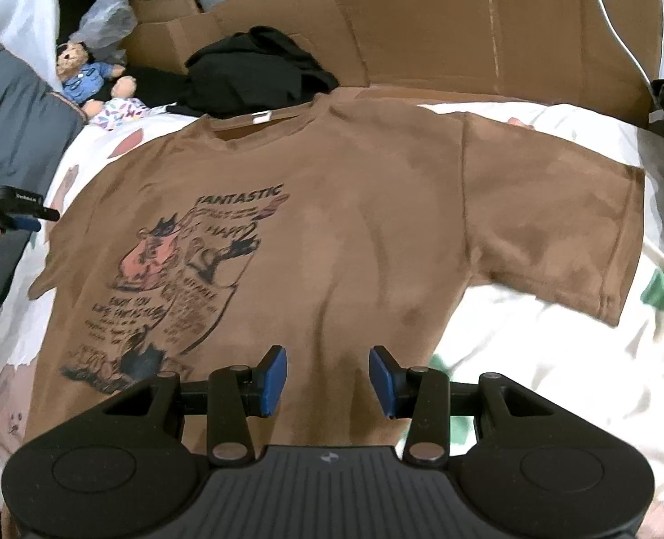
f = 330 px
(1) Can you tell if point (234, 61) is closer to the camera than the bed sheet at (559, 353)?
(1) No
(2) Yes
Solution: 1
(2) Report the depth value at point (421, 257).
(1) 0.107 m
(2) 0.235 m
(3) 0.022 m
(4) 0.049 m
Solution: 2
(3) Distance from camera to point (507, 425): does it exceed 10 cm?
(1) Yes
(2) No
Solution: 2
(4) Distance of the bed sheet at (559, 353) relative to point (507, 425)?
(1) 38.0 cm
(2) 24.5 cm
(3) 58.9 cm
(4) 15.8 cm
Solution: 4
